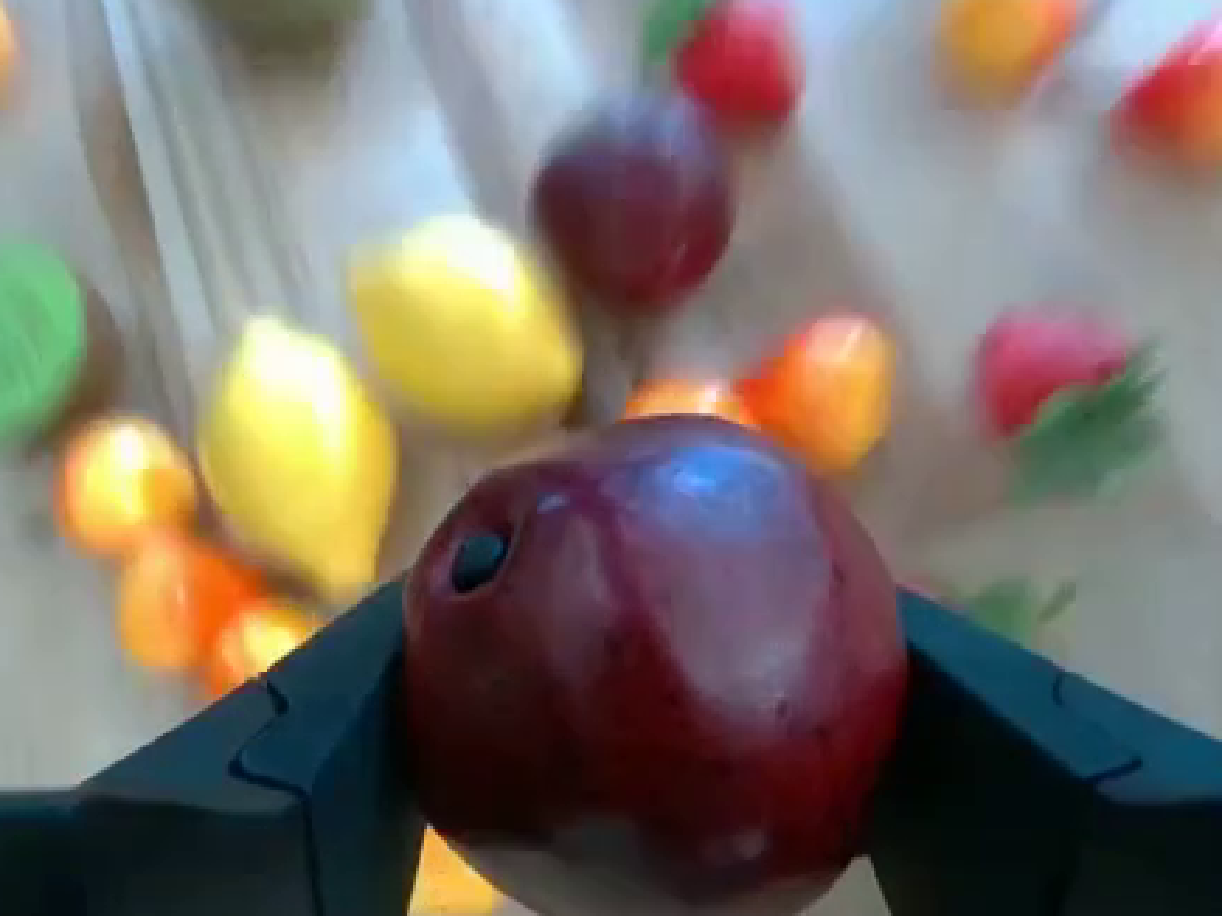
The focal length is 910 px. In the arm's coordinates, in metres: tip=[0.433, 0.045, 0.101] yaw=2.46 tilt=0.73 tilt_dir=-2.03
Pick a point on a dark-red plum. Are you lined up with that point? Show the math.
Dark-red plum: pixel (653, 664)
Where the gripper would land if lowered vertically: (645, 592)
Offset right in the image: about 0.005 m
Offset up in the image: about -0.013 m
Image right, in the arm's axes = (cos(yaw), sin(yaw)) = (cos(2.46), sin(2.46)) = (-0.777, 0.630)
Image up, in the arm's axes = (-sin(yaw), cos(yaw)) = (-0.630, -0.777)
Move = offset right * image right + offset up * image up = 0.005 * (-0.777, 0.630) + (-0.013) * (-0.630, -0.777) = (0.004, 0.013) m
New position = tip + move = (0.433, 0.045) + (0.004, 0.013) = (0.437, 0.058) m
Distance to move = sqrt(0.004^2 + 0.013^2) = 0.014 m
Lined up (within 0.02 m)? 0.014 < 0.02, so yes
